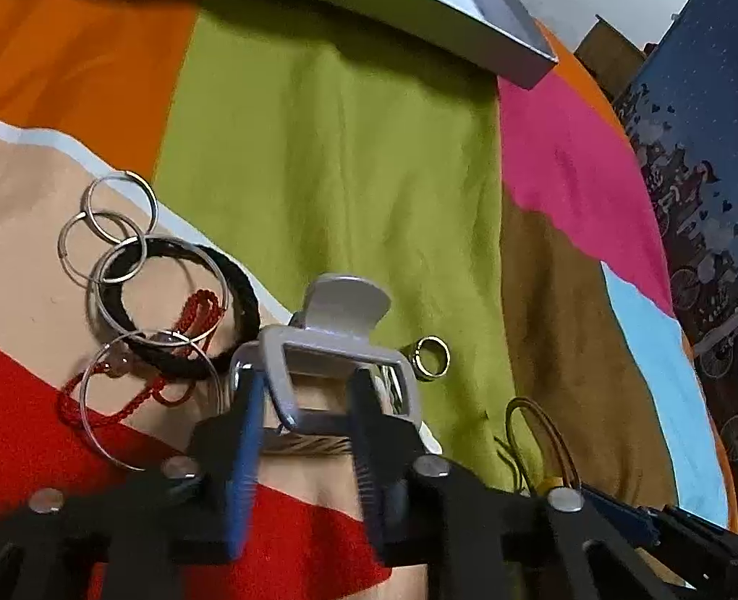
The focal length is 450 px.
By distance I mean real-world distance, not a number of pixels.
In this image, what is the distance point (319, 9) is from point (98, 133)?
6.20 inches

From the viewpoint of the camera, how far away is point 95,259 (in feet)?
0.41

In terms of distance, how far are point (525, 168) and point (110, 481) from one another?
31.2 cm

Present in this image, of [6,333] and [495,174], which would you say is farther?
[495,174]

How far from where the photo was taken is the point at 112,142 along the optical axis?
14.1cm

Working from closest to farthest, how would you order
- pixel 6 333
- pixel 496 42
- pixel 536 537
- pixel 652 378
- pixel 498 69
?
pixel 536 537 → pixel 6 333 → pixel 496 42 → pixel 498 69 → pixel 652 378

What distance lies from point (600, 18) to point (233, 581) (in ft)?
6.31

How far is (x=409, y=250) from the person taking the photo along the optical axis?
22.8 centimetres

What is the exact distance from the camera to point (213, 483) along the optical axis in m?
0.07

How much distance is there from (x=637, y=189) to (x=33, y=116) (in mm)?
519

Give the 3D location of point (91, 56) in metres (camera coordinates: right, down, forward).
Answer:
(-0.119, -0.107, 0.146)

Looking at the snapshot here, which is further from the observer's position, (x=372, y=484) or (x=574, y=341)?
(x=574, y=341)

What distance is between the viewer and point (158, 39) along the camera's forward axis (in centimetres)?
16.4

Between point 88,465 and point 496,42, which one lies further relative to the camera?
point 496,42

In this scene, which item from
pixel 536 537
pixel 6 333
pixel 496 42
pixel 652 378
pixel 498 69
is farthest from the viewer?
pixel 652 378

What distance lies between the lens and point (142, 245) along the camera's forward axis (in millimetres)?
133

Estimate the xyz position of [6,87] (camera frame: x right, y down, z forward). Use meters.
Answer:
(-0.146, -0.087, 0.122)

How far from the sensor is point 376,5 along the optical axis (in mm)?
208

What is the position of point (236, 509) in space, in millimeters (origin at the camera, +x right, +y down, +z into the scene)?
(-22, 38, 70)

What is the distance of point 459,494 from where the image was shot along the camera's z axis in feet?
0.25

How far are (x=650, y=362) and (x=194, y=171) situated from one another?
356 millimetres

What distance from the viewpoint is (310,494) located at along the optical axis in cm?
13.4

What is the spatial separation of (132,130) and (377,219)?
12.4 cm
